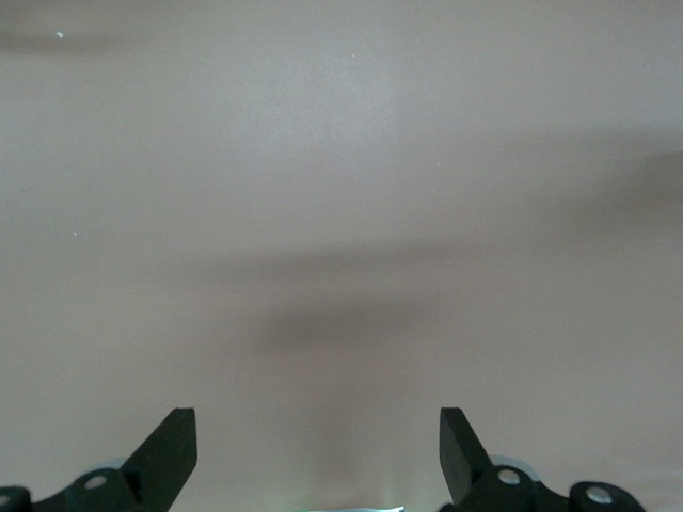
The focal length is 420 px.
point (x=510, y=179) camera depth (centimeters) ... 55.4
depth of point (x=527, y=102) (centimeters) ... 52.8
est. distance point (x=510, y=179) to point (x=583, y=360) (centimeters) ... 30.5
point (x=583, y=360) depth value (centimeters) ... 62.6
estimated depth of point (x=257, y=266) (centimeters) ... 57.6
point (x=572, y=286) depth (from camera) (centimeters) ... 59.5
